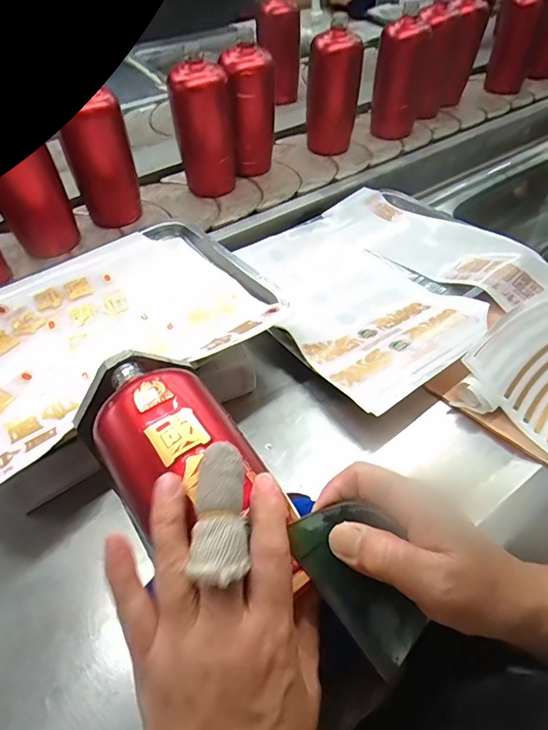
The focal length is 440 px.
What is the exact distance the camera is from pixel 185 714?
189 mm

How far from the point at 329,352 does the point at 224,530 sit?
28.4 cm

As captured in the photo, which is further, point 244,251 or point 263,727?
point 244,251

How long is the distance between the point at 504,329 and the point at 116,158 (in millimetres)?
528

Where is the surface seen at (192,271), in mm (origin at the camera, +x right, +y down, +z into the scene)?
(-96, -110, 519)

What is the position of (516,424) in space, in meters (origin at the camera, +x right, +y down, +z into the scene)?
(0.221, 0.054, 0.403)

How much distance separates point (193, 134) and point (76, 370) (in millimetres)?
404

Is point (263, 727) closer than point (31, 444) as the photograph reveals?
Yes

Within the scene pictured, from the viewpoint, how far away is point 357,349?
0.47 metres

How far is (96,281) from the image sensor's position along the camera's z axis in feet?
1.69

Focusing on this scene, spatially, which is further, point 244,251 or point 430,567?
point 244,251

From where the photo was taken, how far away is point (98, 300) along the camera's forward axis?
1.615ft

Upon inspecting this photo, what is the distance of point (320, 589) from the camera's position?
0.769 feet

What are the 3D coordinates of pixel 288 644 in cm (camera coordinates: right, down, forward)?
(0.7, 12.8, 20.2)

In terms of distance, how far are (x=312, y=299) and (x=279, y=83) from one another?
0.64 metres

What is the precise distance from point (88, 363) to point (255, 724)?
0.34 meters

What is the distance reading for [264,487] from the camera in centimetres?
24.4

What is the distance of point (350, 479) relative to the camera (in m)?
0.25

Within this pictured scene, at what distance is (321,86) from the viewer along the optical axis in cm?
72.6

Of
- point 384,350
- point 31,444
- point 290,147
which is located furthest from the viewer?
point 290,147

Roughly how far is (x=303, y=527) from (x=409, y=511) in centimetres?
5.7

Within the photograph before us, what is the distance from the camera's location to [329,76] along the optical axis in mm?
701

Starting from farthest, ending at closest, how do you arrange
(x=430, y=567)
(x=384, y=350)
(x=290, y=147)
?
(x=290, y=147), (x=384, y=350), (x=430, y=567)
